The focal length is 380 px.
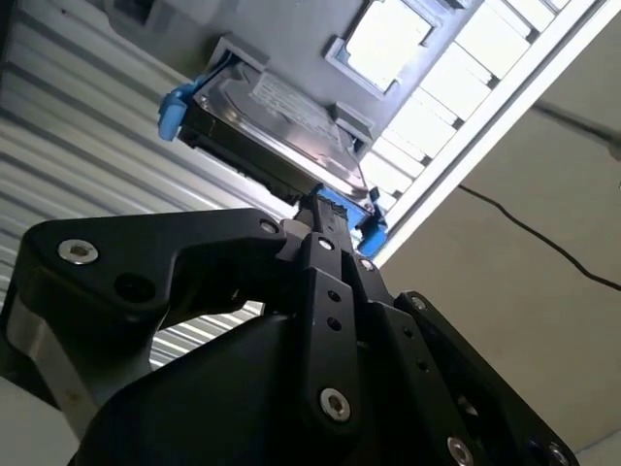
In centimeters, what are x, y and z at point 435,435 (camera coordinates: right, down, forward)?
(2.1, 3.4, 6.4)

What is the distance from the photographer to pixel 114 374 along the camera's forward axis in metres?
0.064

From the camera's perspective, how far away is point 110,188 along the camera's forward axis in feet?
1.139

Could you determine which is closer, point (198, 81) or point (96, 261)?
point (96, 261)

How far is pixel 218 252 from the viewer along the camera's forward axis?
0.092 m

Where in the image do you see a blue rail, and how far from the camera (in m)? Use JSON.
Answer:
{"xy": [173, 108], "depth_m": 0.154}

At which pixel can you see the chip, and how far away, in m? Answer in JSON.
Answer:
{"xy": [388, 40], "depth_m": 0.268}

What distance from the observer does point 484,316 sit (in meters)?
1.443

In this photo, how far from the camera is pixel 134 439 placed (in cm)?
5.0

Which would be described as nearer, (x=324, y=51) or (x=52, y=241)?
(x=52, y=241)

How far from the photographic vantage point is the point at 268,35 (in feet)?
0.907

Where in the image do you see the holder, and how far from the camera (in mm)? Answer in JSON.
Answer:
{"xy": [282, 29], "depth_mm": 275}

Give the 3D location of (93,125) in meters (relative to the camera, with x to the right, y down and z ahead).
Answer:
(-0.181, -0.092, 0.316)

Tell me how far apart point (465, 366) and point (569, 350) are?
71.81 inches

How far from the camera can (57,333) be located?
0.212 feet

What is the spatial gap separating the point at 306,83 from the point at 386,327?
0.249m

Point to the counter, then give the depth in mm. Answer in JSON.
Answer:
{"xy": [88, 127], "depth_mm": 317}

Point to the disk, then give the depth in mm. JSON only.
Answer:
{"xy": [282, 120], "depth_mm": 197}

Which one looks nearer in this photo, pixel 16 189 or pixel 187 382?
pixel 187 382

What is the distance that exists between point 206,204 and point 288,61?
149 mm

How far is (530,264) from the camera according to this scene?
4.022ft

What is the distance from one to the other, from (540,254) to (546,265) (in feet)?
0.210
